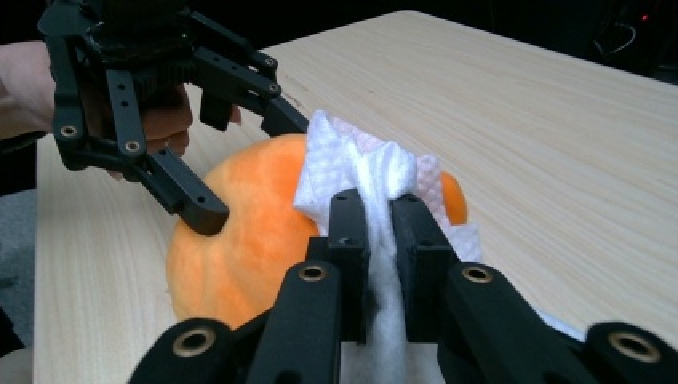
Question: How far does the camera sit from the spot at pixel (63, 45)?
[1] 6.0 in
[2] 10.1 in
Answer: [1] 6.0 in

Question: Which one is more in the foreground, the spot at pixel (235, 210) or the spot at pixel (554, 18)?
[1] the spot at pixel (554, 18)
[2] the spot at pixel (235, 210)
Answer: [2] the spot at pixel (235, 210)

Question: In the actual world, the spot at pixel (72, 359) is how far from the spot at pixel (151, 56)?
[1] 11.0 in
[2] 6.8 in
Answer: [2] 6.8 in

